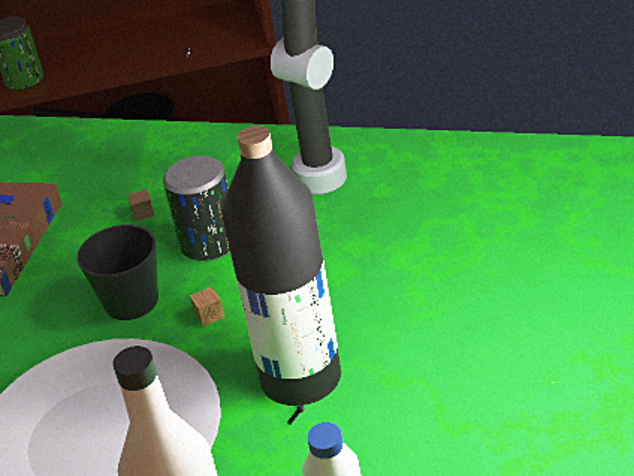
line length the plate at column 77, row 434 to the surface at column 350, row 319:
32cm
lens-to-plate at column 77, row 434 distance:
125cm
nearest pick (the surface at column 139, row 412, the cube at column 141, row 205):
the surface at column 139, row 412
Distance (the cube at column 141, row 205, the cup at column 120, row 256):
13cm
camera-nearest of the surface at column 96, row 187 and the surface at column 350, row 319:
the surface at column 350, row 319
